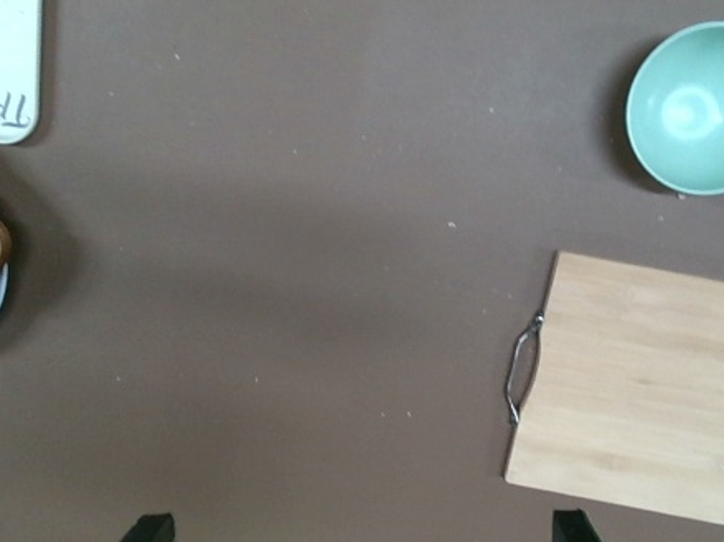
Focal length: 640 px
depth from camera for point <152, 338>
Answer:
Somewhere near 65.2 cm.
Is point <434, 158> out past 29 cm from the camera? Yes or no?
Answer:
yes
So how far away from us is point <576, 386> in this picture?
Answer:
It's about 59.1 cm away.
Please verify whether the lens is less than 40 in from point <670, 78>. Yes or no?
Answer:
yes
